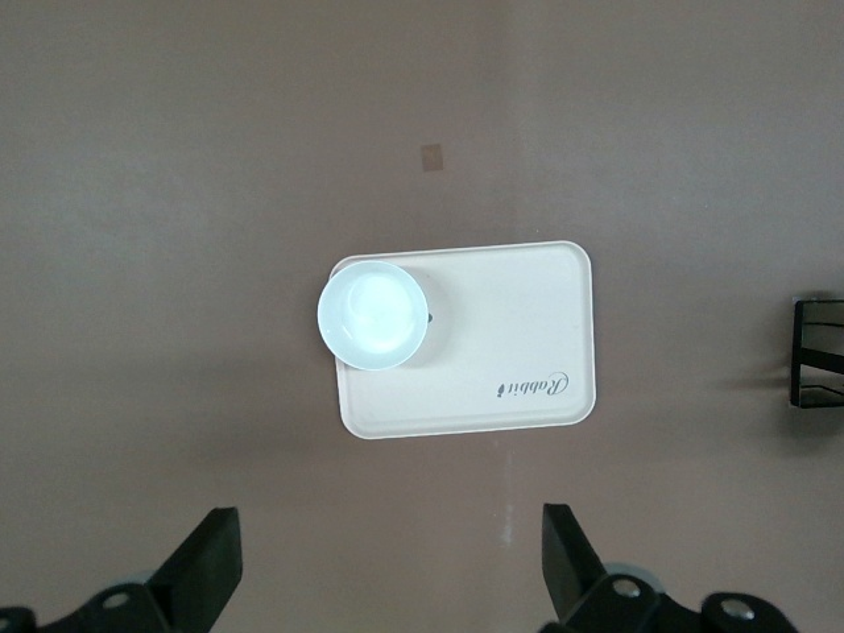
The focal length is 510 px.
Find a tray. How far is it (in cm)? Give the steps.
Position in the image: (514, 330)
Endpoints: (458, 249), (471, 429)
Apparent span = sqrt((471 - 458)**2 + (429 - 249)**2) = 180 px
Physical span ~ 21.8 cm
Distance from the camera = focal length * physical span / apparent span = 510 * 21.8 / 180 = 61.8 cm
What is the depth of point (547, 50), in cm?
57.5
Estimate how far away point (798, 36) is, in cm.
57.4
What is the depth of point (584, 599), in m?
0.11
